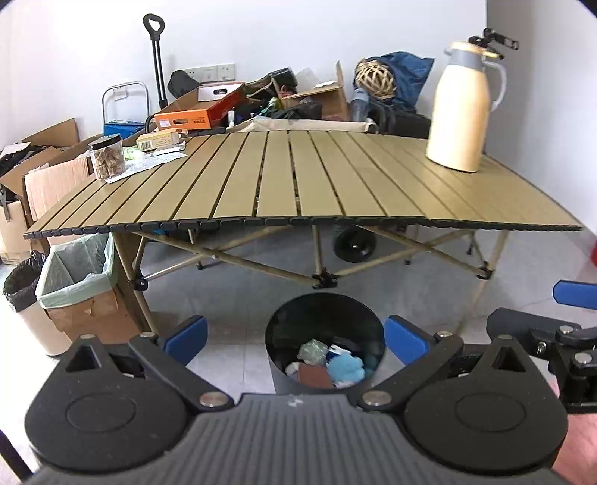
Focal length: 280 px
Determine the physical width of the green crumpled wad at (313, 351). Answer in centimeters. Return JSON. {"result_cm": 6.6}
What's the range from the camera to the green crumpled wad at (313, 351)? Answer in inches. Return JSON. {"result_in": 24.3}
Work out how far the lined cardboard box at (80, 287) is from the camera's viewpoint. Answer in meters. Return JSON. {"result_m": 0.466}
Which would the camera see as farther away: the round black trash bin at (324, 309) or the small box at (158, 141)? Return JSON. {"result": "small box"}
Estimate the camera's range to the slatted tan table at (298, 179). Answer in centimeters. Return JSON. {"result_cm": 47.4}
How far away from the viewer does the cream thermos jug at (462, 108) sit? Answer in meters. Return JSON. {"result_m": 0.485}
